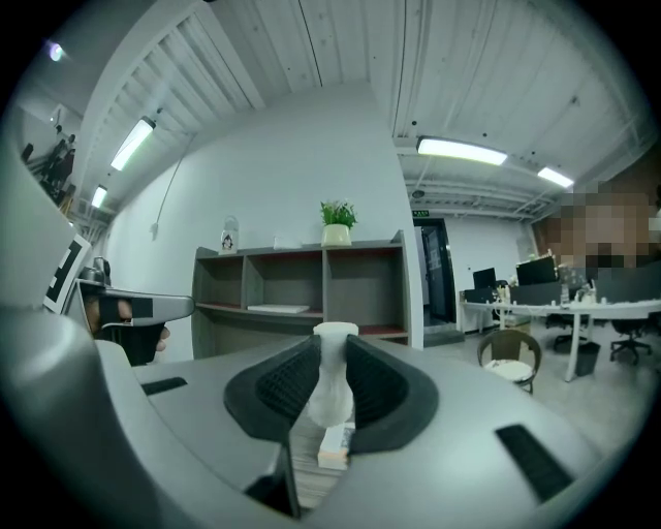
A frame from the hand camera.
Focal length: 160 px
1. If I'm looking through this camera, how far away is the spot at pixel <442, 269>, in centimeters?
About 289 cm
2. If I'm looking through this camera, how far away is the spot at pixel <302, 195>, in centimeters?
About 68 cm
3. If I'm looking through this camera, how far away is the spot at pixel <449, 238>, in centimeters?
About 279 cm
